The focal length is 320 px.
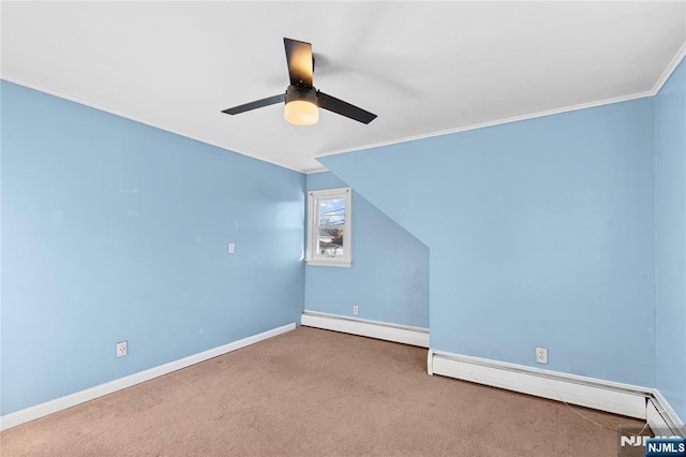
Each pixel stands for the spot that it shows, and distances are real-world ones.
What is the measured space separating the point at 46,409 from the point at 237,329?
1.75 metres

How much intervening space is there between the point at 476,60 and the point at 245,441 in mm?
2782

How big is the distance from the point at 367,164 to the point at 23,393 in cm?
346

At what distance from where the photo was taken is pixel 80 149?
2.54m

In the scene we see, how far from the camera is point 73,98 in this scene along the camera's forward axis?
2484 mm

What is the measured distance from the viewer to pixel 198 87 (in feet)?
7.58

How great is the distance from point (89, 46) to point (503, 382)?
3.83m

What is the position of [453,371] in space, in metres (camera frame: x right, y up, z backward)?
(1.04, -1.34, -2.99)

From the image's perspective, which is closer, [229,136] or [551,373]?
[551,373]

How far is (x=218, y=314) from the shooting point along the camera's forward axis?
3.61 meters

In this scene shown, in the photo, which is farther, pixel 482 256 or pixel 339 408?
pixel 482 256

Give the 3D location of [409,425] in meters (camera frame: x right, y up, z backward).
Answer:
(0.47, -1.38, -2.25)

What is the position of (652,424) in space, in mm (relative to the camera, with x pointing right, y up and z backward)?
(2112, -1336, -2182)

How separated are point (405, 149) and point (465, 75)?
4.33 feet

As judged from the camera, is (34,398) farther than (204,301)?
No

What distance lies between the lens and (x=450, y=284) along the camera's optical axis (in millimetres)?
3113

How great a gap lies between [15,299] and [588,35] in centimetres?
391

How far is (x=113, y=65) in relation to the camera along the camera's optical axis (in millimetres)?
2033

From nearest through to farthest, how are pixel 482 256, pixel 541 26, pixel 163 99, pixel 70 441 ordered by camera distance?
pixel 541 26 < pixel 70 441 < pixel 163 99 < pixel 482 256

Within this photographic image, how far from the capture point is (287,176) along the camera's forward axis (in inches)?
183

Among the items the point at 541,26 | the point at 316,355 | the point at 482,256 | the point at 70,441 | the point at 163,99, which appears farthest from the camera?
the point at 316,355

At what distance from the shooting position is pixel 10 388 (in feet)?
7.11

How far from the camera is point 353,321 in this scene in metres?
4.45
